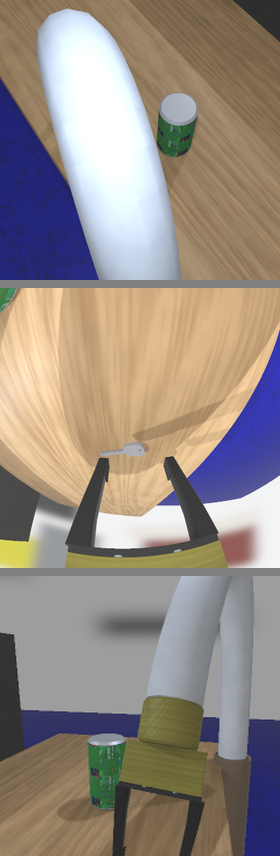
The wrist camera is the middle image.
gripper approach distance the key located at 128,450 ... 2.1 cm
